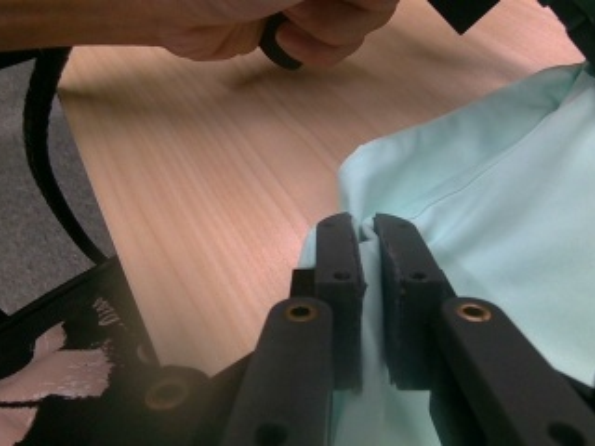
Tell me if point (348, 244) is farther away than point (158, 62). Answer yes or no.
no

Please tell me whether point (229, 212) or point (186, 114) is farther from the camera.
point (186, 114)

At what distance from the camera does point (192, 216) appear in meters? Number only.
0.154

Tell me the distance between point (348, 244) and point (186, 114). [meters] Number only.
0.126

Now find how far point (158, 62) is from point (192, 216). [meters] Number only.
0.105

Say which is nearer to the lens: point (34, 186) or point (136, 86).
point (136, 86)

